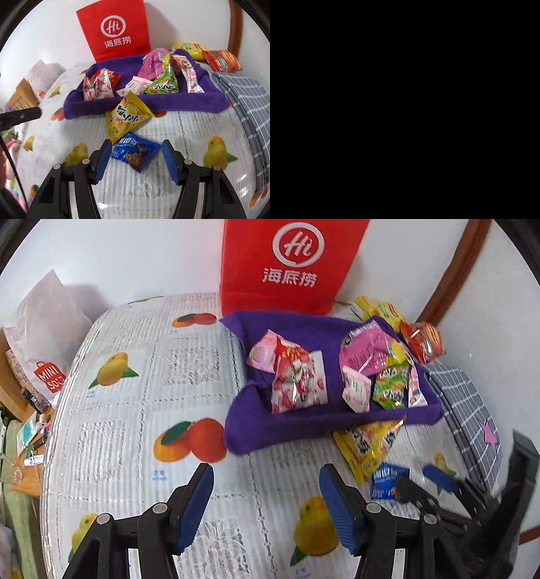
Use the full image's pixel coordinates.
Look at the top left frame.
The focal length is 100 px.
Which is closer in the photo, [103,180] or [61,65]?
[103,180]

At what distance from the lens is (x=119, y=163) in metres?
0.14

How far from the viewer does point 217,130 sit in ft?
0.48

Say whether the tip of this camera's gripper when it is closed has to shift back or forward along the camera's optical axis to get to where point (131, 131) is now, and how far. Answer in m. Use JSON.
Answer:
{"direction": "forward", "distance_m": 0.047}

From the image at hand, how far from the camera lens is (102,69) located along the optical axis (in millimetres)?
316

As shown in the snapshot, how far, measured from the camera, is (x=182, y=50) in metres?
0.28

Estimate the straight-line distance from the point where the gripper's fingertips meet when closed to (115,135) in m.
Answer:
0.05

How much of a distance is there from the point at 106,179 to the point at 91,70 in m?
0.31

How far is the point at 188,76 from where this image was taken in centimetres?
19.2

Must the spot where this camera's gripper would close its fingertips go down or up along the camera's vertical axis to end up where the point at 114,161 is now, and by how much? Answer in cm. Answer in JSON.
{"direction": "down", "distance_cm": 3.6}

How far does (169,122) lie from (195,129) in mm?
49

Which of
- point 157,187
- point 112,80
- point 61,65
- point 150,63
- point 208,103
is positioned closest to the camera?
point 157,187

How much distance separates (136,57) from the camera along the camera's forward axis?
30.2 cm

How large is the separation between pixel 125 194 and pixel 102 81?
23.2 cm

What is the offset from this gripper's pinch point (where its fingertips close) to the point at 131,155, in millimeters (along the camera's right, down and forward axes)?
(-10, 22, 8)

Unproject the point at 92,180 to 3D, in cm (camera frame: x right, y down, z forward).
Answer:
(-3.3, 4.9, 6.0)

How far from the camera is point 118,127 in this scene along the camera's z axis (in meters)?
0.15

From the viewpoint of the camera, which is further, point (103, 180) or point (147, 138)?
point (147, 138)

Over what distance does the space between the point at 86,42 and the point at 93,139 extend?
1.536ft

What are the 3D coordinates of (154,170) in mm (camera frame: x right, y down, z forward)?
(24, 79, 131)

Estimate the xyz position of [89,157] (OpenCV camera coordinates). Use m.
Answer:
(-0.084, 0.074, 0.155)

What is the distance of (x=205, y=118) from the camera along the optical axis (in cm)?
16.9

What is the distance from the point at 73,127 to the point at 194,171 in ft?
0.77

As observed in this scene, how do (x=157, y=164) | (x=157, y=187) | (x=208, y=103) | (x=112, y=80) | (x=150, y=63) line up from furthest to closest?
(x=112, y=80) → (x=150, y=63) → (x=208, y=103) → (x=157, y=164) → (x=157, y=187)

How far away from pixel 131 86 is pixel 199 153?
18.2 cm

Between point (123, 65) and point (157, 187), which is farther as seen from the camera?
point (123, 65)

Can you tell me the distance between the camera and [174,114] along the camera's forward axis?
184 millimetres
